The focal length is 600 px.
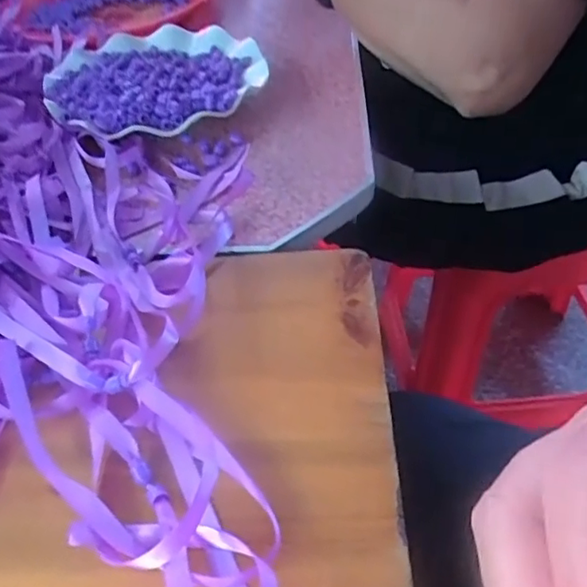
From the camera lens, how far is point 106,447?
0.906 ft

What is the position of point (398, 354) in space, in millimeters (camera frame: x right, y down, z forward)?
(194, 112, 1103)

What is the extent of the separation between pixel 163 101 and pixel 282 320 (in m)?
0.22

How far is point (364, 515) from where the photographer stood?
0.25 m

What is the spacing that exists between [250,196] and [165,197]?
59 millimetres

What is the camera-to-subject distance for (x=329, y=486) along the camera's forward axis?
0.856ft

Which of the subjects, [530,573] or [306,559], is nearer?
[530,573]

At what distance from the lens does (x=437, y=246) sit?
71.2 cm

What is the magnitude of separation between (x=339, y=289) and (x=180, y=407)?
0.12 meters

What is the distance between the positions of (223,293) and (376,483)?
0.14m

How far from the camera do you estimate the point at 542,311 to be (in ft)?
4.18

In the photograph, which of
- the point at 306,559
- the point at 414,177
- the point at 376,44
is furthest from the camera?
the point at 414,177

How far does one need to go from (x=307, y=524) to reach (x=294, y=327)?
10.7cm

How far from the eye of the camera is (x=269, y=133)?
1.554ft

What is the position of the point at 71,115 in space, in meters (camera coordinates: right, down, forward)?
(-0.173, -0.138, 0.464)

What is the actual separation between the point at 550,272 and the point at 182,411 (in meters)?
0.65

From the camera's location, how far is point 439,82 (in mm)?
498

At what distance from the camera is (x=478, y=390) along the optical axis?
121.1 centimetres

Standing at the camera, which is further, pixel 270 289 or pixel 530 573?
pixel 270 289

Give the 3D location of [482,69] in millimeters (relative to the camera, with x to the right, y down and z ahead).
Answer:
(147, -174, 465)

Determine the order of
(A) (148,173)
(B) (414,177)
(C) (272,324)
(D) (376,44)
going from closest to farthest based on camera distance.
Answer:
(C) (272,324) → (A) (148,173) → (D) (376,44) → (B) (414,177)

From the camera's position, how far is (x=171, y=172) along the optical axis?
440 millimetres

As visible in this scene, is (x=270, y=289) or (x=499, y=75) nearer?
(x=270, y=289)
